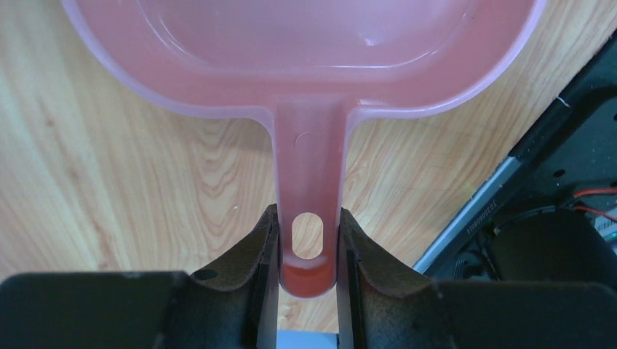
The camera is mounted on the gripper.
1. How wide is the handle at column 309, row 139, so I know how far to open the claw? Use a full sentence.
Edge to edge, the handle at column 309, row 139 spans 0.023 meters.
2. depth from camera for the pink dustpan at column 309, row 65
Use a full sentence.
The range from the camera to the pink dustpan at column 309, row 65 is 0.127 meters.
